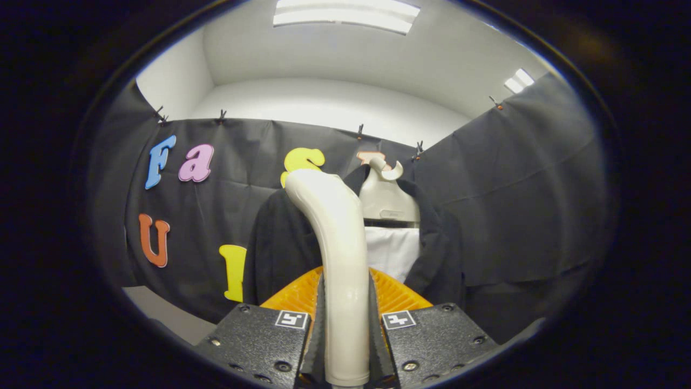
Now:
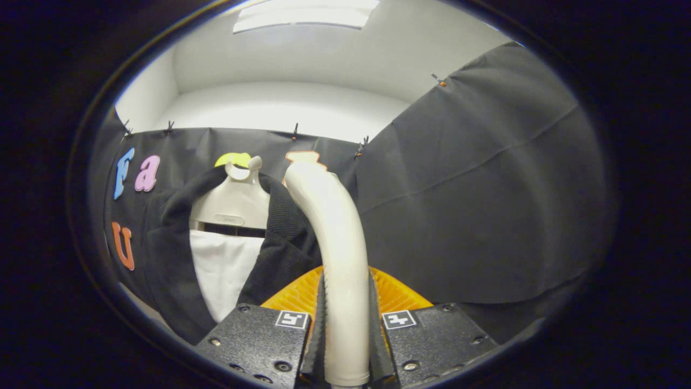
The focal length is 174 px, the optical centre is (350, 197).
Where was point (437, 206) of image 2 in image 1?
[494, 207]
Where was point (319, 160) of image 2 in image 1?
[384, 161]
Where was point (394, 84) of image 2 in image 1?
[436, 91]
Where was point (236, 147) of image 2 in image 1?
[306, 142]
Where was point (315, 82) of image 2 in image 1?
[363, 83]
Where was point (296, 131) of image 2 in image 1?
[360, 131]
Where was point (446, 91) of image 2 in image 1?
[502, 114]
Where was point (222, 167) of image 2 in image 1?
[369, 164]
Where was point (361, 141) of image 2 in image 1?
[416, 145]
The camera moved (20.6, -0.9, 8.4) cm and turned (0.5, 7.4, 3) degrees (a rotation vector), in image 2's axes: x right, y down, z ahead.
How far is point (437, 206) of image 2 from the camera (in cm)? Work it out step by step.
In image 1: (494, 207)
Lens distortion: too large to triangulate
Estimated depth: about 41.2 cm
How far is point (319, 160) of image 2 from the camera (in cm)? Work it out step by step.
In image 1: (384, 161)
Lens distortion: too large to triangulate
Estimated depth: about 83.5 cm
